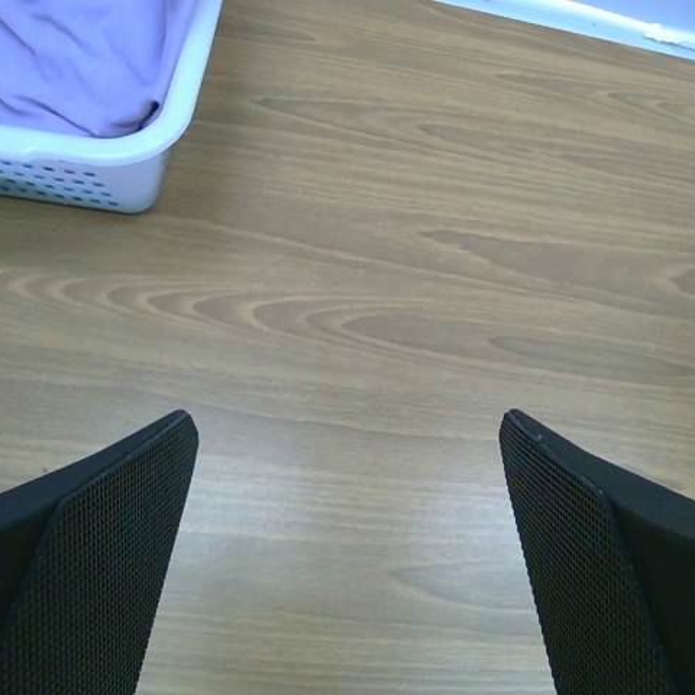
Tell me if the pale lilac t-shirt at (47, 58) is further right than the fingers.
No.
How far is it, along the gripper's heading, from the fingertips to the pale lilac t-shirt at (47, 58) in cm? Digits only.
25.5
